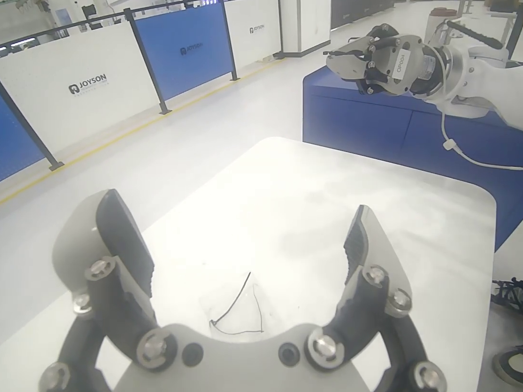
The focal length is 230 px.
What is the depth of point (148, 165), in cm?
211.1
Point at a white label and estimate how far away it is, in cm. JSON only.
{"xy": [402, 55], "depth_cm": 28.2}
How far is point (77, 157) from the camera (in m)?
2.511
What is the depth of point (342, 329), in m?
0.069
